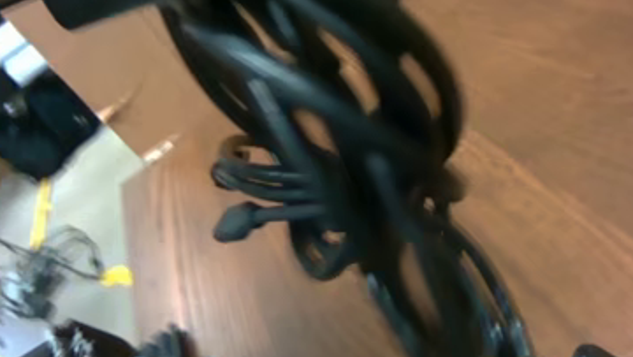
pixel (503, 71) depth value ... 0.622 meters
pixel (55, 109) z-depth ... 3.457 meters
viewer distance to pixel (494, 150) ... 0.550 meters
pixel (479, 118) distance from pixel (55, 109) ... 3.368 meters
sensor-to-pixel (14, 164) distance ... 3.487 meters
depth to pixel (41, 173) ... 3.536 meters
estimated 3D distance, pixel (494, 150) to pixel (14, 164) ... 3.548 meters
